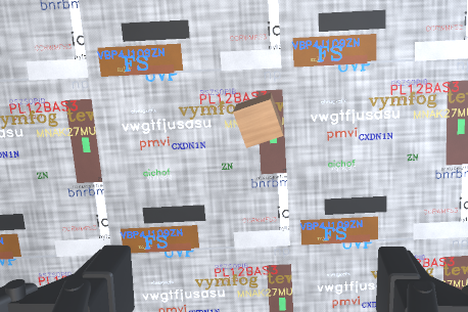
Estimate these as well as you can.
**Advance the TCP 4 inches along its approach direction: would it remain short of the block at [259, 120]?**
yes

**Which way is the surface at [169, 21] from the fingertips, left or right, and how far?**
left 3.9 inches

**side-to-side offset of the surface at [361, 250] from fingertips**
right 3.4 inches

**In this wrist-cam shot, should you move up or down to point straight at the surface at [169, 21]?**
up

